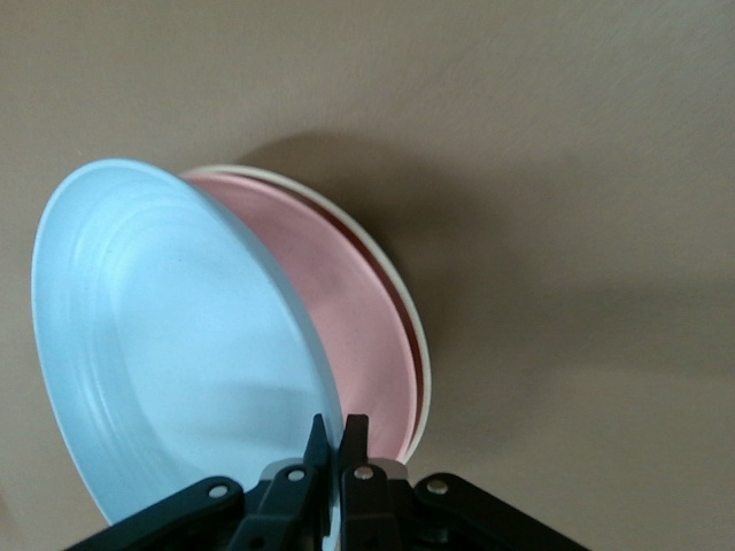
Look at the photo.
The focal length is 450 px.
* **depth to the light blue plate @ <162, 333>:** 0.214 metres.
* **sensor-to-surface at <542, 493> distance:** 0.229 metres.
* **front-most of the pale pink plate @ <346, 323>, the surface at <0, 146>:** The pale pink plate @ <346, 323>.
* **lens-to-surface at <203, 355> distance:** 0.206 metres.
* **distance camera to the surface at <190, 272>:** 0.195 metres.
